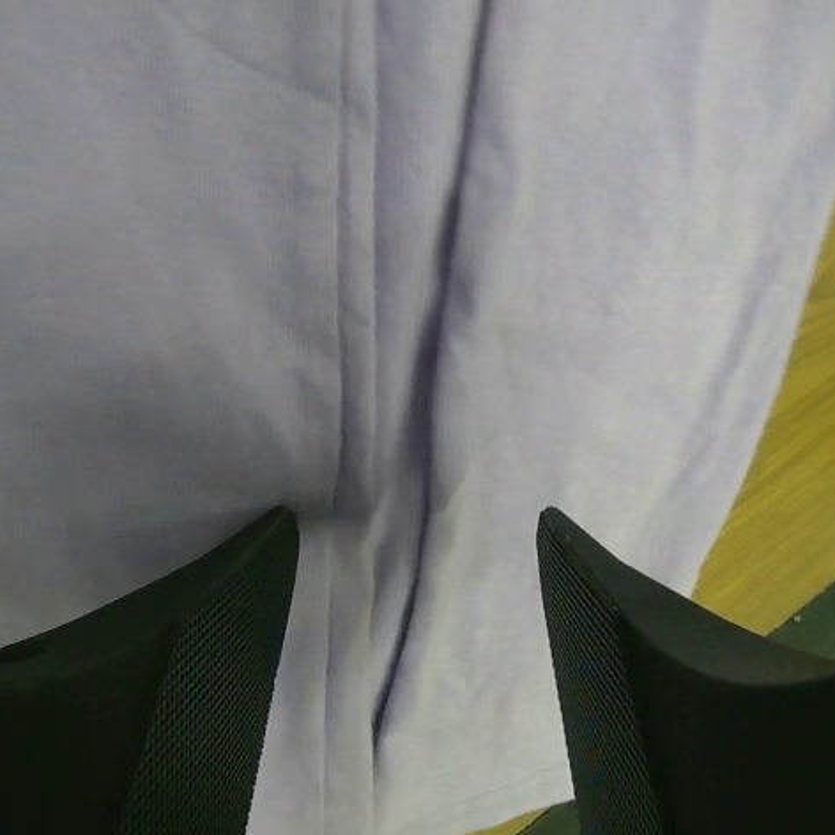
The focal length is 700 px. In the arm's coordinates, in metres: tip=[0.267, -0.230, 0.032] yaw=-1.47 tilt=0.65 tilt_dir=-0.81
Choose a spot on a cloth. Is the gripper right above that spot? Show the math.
Cloth: at (420, 275)
Where the gripper would land: (375, 481)
Gap right in the picture ~ 0.013 m
Gap up in the picture ~ 0.048 m
Picture right, in the arm's axes = (cos(yaw), sin(yaw)) = (cos(-1.47), sin(-1.47)) = (0.101, -0.995)
Picture up, in the arm's axes = (-sin(yaw), cos(yaw)) = (0.995, 0.101)
Move = gap right * picture right + gap up * picture up = 0.013 * (0.101, -0.995) + 0.048 * (0.995, 0.101) = (0.049, -0.008) m
New position = tip + move = (0.267, -0.230) + (0.049, -0.008) = (0.316, -0.238) m
Length of the move = sqrt(0.049**2 + (-0.008)**2) = 0.050 m
Lined up (within 0.02 m)? 0.050 >= 0.02, so no
